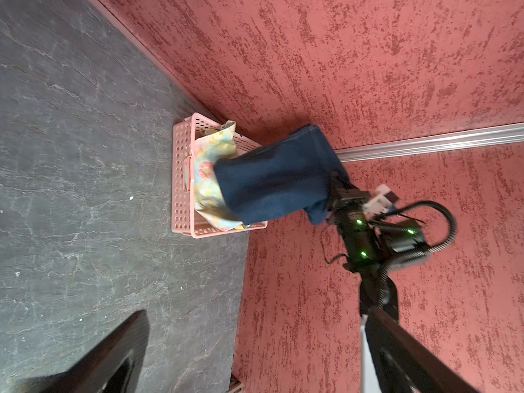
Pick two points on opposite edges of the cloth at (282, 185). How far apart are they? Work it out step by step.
Actual size ≈ 27.6 cm
Endpoints: (228, 207), (341, 163)
Apparent size = √((341 - 228)² + (207 - 163)²) = 121 px
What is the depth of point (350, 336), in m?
0.622
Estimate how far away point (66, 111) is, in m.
0.349
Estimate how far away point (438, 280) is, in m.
0.569
